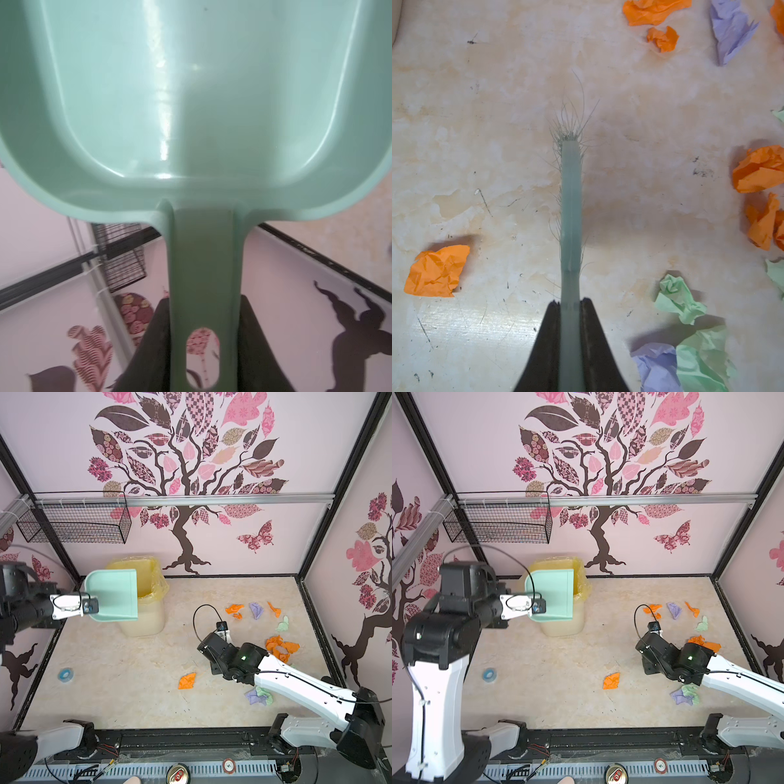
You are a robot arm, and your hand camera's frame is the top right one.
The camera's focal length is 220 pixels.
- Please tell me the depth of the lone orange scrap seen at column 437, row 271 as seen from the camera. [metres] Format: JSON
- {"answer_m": 0.225}
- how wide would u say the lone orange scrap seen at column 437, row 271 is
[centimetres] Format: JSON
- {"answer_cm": 4.9}
